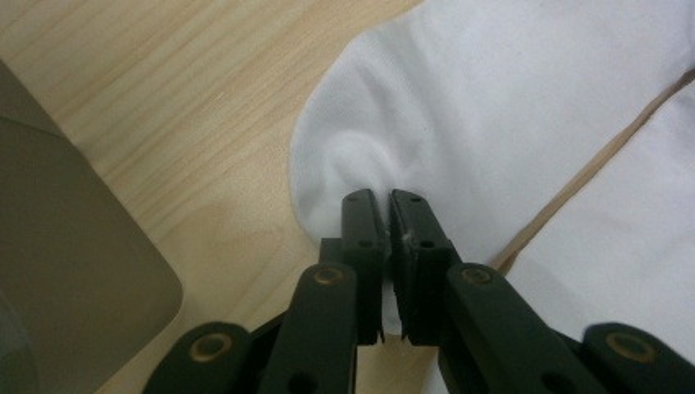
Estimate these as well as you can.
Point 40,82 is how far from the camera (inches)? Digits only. 4.9
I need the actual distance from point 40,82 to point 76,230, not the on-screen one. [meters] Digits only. 0.072
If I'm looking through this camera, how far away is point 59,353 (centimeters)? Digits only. 6.0
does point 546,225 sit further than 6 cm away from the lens yes
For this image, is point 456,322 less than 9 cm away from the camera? yes
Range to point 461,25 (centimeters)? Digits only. 12.5
